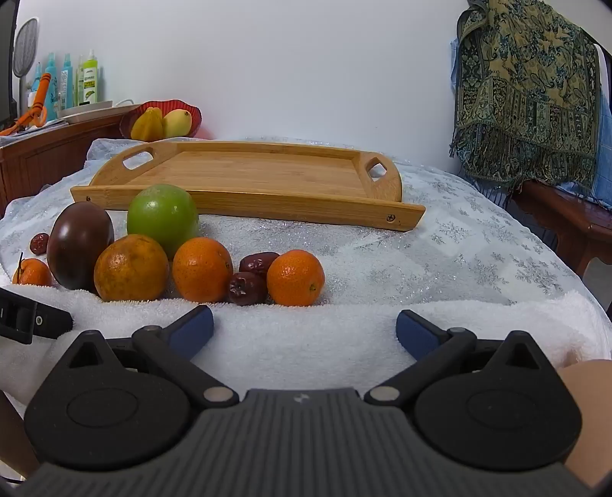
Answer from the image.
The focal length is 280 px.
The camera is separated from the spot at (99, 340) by 6.9 centimetres.
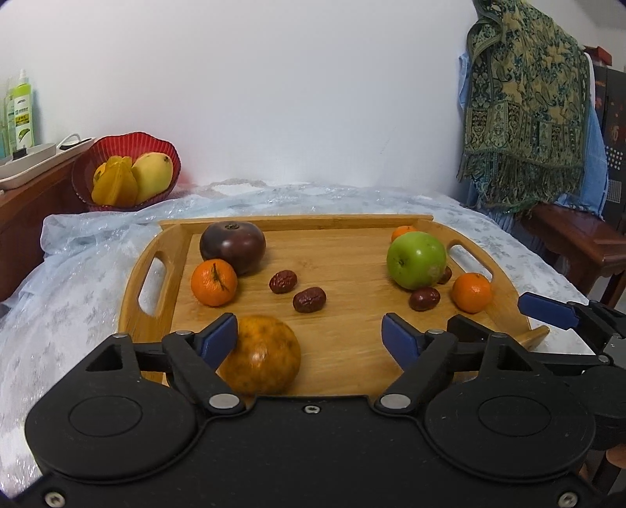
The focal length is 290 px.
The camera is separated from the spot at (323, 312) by 25.1 centimetres.
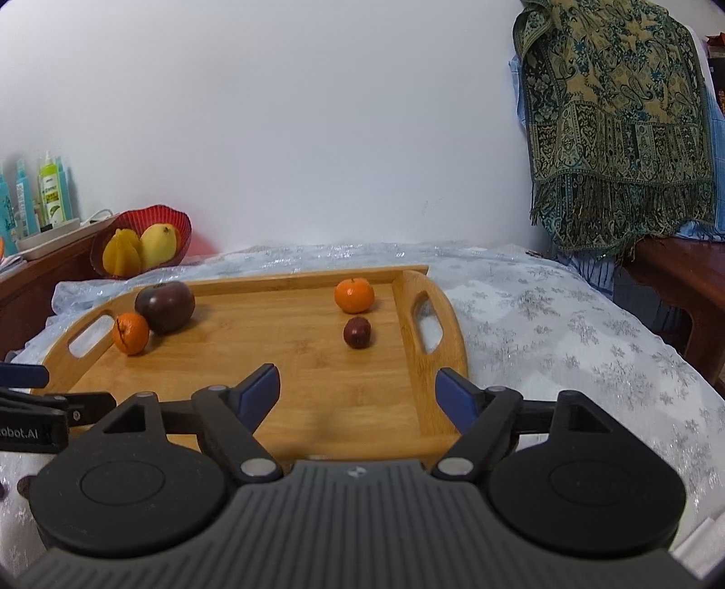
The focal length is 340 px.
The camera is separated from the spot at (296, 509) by 4.6 centimetres.
